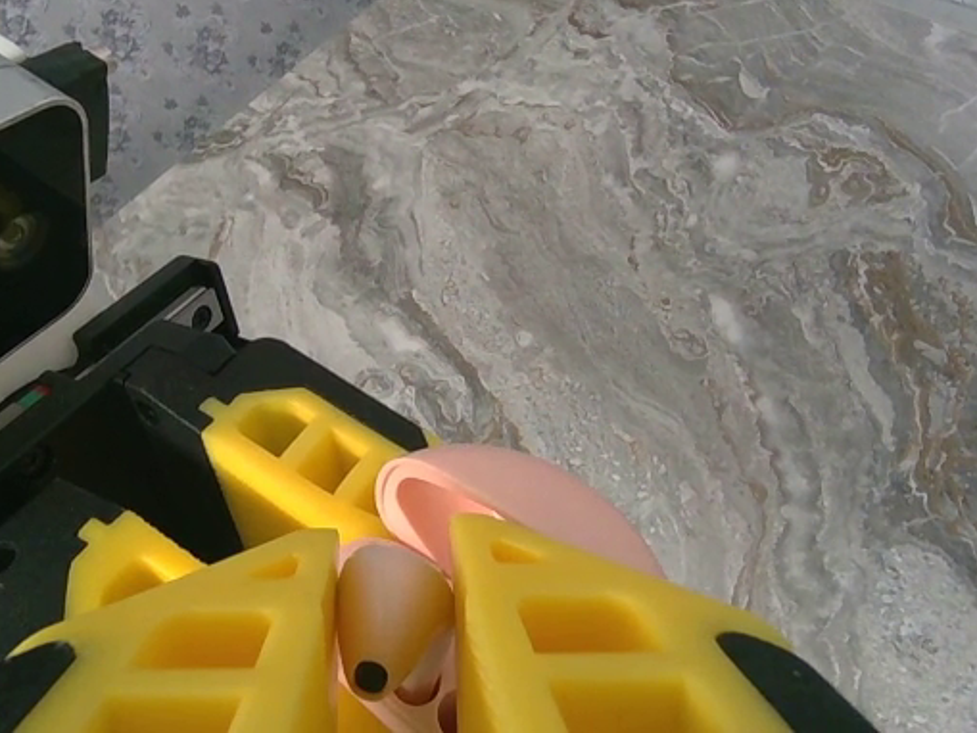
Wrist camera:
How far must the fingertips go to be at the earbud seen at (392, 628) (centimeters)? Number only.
1.0

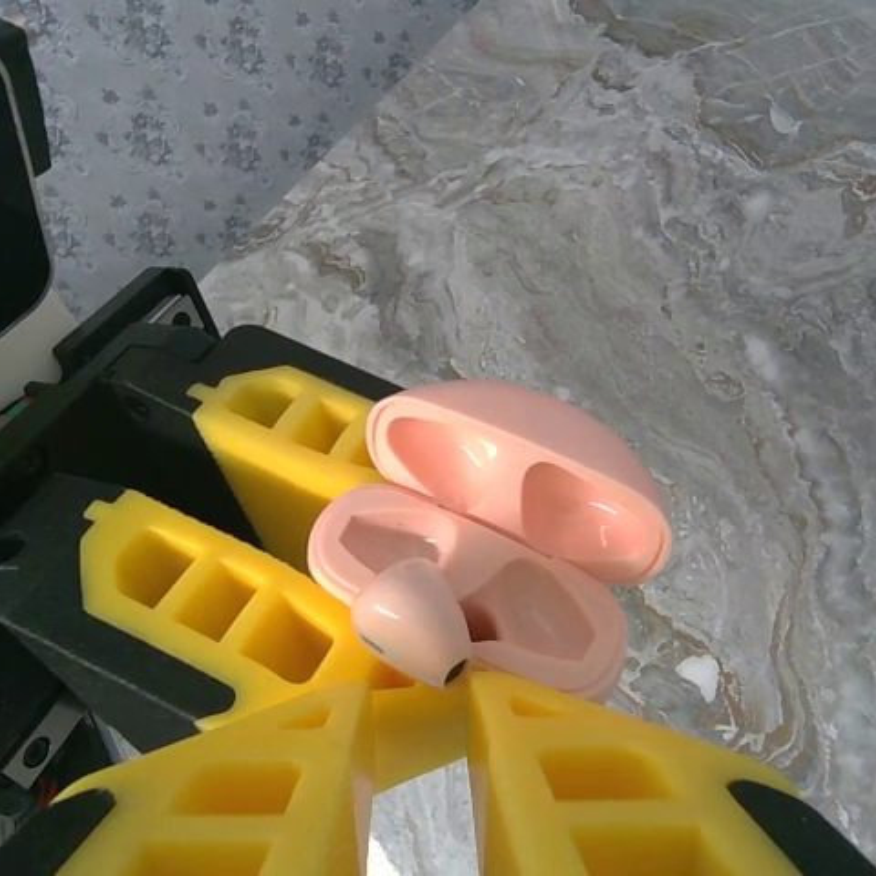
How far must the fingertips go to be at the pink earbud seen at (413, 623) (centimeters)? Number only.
1.4

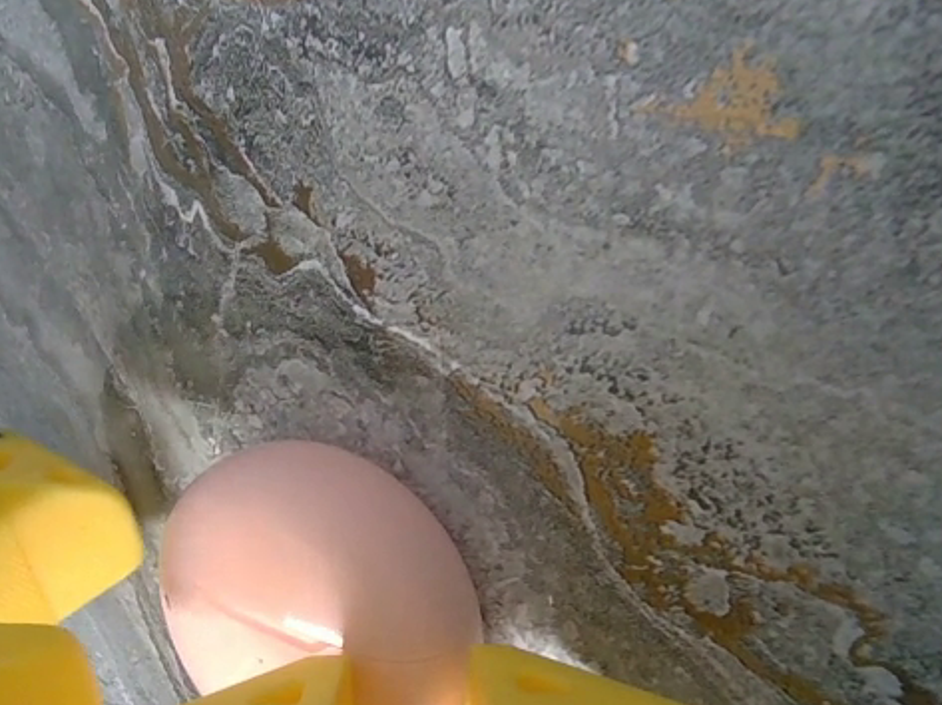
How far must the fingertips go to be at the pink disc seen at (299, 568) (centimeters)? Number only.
1.9

